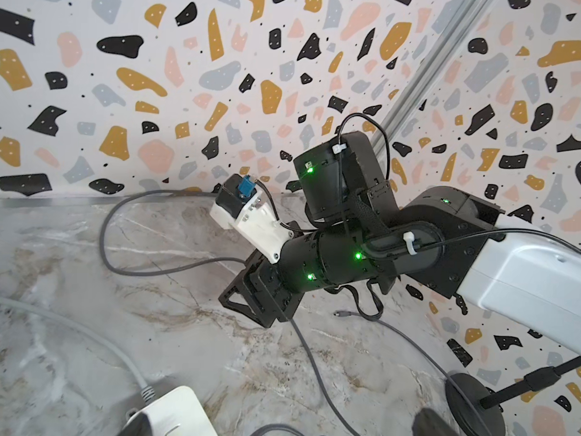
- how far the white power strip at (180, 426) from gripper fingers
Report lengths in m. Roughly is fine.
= 0.28
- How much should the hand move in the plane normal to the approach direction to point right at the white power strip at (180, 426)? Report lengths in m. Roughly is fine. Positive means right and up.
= (-0.10, -0.21)
